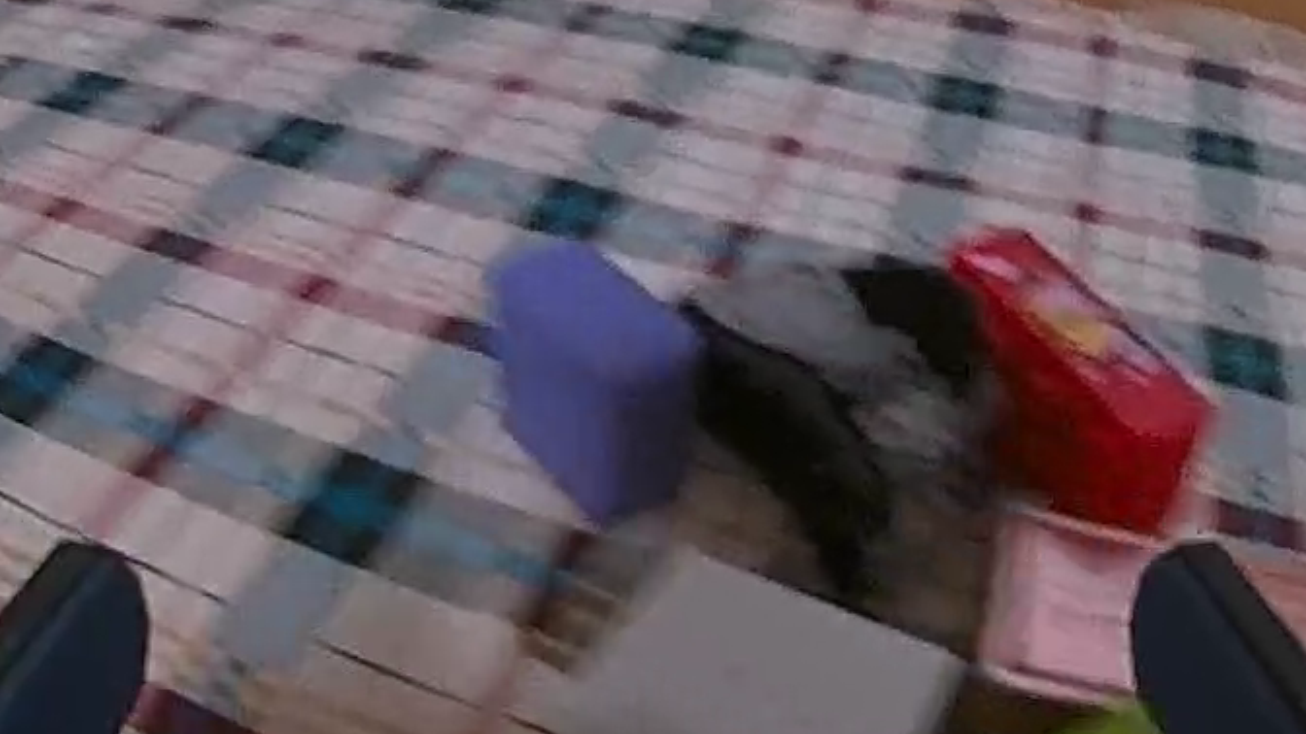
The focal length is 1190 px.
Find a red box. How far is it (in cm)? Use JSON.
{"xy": [1079, 379], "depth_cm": 19.8}
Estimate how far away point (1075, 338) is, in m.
0.206
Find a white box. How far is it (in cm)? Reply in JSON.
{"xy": [762, 715], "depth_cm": 15.4}
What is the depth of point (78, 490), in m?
0.208
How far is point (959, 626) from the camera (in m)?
0.192
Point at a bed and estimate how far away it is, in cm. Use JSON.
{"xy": [321, 133], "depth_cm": 32.6}
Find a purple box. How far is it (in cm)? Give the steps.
Pixel: (597, 379)
Endpoints: (500, 262), (683, 478)
Apparent size = sqrt((683 - 500)^2 + (478 - 262)^2) = 283 px
Actual size ≈ 5.0 cm
Distance = focal length * actual size / apparent size = 1190 * 5.0 / 283 = 21.0 cm
